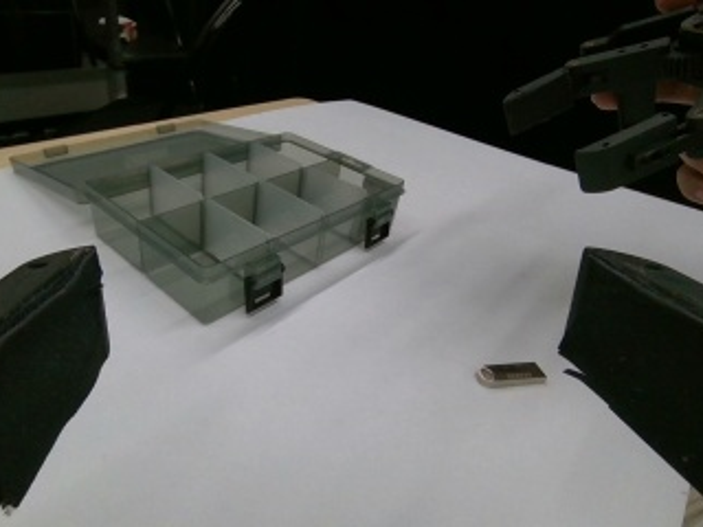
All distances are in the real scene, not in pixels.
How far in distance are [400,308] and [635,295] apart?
23.1 cm

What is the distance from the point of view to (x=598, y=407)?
0.266 m

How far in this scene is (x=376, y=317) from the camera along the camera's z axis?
298 millimetres

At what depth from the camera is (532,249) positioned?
1.343 ft

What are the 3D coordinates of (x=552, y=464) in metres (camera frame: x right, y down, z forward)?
(0.092, 0.093, 0.229)

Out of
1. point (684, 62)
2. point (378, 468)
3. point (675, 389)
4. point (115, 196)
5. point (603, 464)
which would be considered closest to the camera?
point (675, 389)

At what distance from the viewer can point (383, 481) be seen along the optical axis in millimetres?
204

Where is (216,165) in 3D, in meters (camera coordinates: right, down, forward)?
(-0.104, -0.075, 0.357)

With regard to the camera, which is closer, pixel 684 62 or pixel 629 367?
pixel 629 367

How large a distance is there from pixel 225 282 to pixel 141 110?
127.5cm

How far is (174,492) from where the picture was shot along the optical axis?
18.1cm

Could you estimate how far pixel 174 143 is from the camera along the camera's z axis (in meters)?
0.462

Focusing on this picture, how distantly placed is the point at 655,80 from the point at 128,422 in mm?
320

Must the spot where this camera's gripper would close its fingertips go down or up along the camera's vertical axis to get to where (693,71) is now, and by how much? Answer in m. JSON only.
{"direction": "up", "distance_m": 0.100}

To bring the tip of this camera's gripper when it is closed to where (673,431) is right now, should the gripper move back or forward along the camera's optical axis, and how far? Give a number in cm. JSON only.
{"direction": "back", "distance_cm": 3.7}

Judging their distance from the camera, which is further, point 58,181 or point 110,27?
point 110,27

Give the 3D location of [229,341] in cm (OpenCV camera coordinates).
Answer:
(-6.7, 4.3, 25.7)

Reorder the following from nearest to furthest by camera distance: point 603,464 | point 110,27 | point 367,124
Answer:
point 603,464
point 367,124
point 110,27

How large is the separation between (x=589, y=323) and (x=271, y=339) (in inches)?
7.79

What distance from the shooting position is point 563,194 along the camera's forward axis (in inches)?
20.93

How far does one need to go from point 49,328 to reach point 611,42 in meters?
0.321

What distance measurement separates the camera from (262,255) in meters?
0.267

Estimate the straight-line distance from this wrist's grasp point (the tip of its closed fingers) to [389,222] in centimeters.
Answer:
26.3

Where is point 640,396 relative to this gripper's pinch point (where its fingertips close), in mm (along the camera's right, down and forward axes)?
(47, 19, -32)

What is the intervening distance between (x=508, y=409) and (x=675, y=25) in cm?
22.6

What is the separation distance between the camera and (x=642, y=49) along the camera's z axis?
0.878 feet
